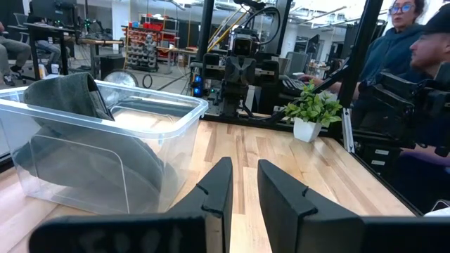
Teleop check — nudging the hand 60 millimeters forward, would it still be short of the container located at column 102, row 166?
yes
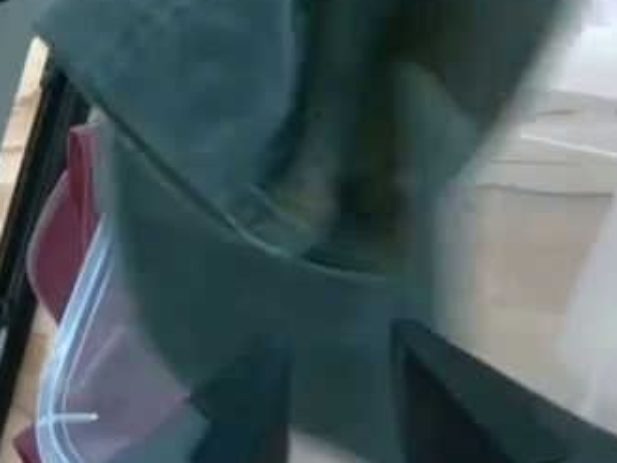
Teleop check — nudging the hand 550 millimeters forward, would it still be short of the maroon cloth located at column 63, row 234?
no
